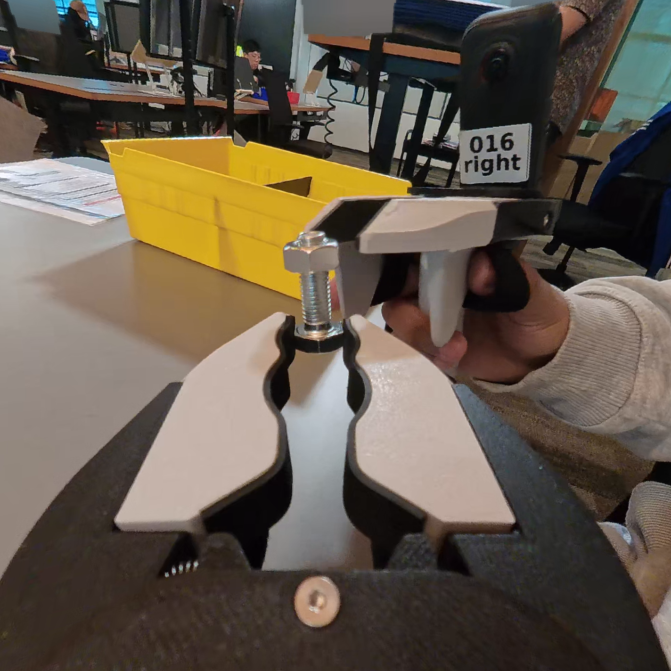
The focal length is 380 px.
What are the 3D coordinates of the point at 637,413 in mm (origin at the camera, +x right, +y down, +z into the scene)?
(197, 51, 255)

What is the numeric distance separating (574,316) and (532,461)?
0.670 ft

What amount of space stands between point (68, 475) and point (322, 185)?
0.450 meters

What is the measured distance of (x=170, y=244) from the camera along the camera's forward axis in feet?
1.381

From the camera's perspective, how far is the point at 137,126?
3290 millimetres

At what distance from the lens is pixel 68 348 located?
268 mm

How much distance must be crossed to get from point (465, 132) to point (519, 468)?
0.691 feet

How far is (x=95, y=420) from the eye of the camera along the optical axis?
0.722 feet

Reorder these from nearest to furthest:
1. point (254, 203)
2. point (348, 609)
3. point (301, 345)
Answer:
1. point (348, 609)
2. point (301, 345)
3. point (254, 203)

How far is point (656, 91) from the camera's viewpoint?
16.188ft

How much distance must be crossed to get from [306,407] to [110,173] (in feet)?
2.162

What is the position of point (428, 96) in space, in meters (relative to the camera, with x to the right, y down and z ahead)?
(0.534, -1.403, 2.280)

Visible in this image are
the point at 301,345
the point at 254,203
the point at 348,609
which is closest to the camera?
the point at 348,609

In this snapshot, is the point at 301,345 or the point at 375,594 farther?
the point at 301,345

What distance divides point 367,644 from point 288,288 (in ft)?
1.158

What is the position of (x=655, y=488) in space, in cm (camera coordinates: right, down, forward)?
(23.9, 11.5, 29.2)

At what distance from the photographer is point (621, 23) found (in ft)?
6.324

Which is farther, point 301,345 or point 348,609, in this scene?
point 301,345

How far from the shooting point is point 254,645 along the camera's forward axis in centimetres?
4.5

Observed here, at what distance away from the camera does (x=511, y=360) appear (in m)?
0.251

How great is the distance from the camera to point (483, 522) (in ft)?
0.209
